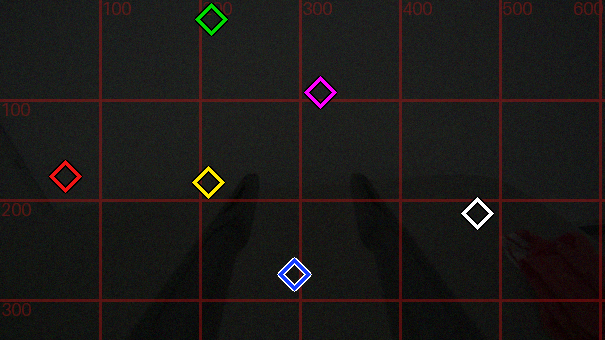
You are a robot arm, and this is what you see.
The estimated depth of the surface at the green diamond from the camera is 53.3 cm.
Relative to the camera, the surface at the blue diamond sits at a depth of 26.8 cm.
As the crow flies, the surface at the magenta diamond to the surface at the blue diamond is 44.4 cm.
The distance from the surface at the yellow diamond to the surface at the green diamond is 43.6 cm.
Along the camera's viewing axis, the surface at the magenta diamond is 57.7 cm out.
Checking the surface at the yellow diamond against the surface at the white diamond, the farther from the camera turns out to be the surface at the yellow diamond.
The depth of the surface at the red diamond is 76.6 cm.
